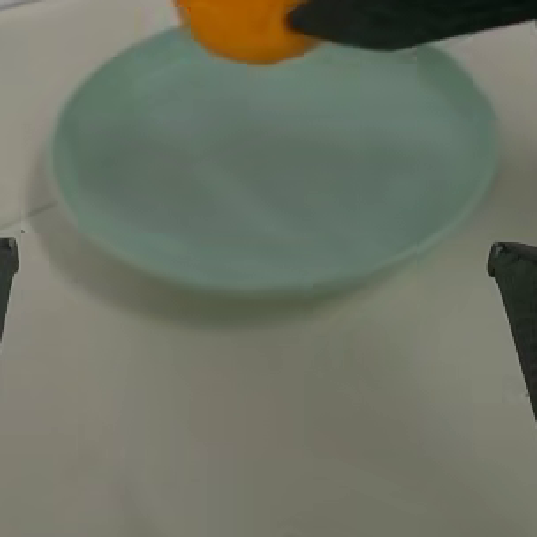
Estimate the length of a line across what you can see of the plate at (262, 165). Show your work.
Actual size: about 19.2 cm
Endpoints: (51, 151), (490, 181)
Apparent size = sqrt((490 - 51)^2 + (181 - 151)^2) = 440 px
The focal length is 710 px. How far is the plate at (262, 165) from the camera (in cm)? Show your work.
Distance from the camera = focal length * actual size / apparent size = 710 * 19.2 / 440 = 31.0 cm
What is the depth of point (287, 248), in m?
0.28
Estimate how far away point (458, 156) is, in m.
0.30
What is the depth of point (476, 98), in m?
0.32
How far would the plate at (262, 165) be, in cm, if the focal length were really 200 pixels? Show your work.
Distance from the camera = focal length * actual size / apparent size = 200 * 19.2 / 440 = 8.7 cm
